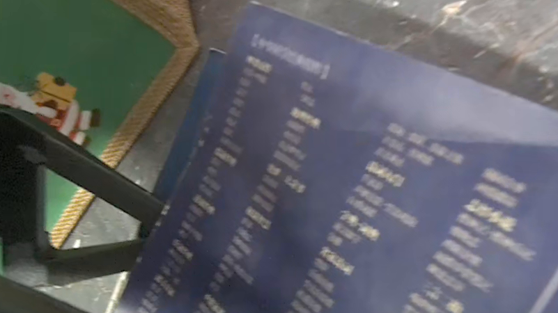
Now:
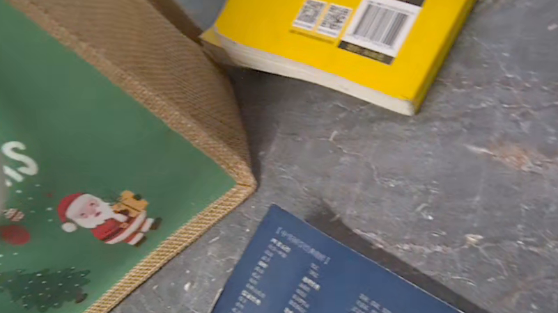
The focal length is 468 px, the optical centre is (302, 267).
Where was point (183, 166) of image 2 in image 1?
[104, 30]
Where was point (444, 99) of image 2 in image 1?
out of view
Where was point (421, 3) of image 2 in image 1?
out of view
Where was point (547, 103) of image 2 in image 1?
out of view
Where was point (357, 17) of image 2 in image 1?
out of view
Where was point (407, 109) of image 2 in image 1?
out of view
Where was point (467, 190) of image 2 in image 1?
out of view
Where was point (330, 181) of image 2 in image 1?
[276, 7]
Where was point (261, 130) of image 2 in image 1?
out of view
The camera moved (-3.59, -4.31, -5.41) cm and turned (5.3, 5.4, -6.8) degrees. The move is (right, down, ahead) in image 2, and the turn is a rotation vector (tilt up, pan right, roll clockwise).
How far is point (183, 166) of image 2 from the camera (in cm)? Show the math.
Same point in image 1: (104, 30)
Lens distortion: small, but non-square pixels can throw off triangulation
Depth ~ 28.8 cm
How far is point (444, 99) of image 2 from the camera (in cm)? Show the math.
Same point in image 1: out of view, so can't triangulate
Depth ~ 24.3 cm
